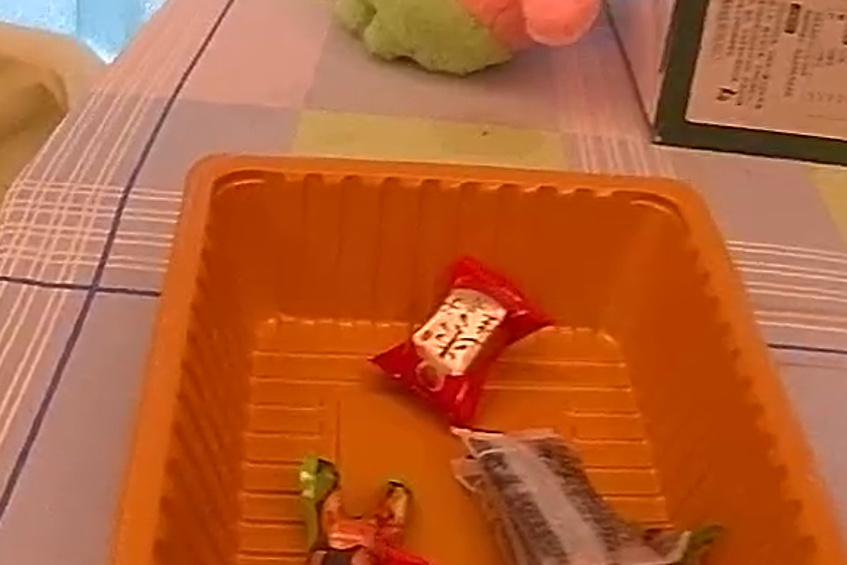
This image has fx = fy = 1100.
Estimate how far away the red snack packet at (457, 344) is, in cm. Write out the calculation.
True span ≈ 5.9 cm
Edge pixels: (417, 396), (508, 281)
Apparent span = √((508 - 417)² + (396 - 281)²) = 147 px
Depth = focal length · true span / apparent span = 1100 · 5.9 / 147 = 44.1 cm
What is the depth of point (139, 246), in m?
0.490
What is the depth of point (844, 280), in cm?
54.7
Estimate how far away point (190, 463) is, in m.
0.331
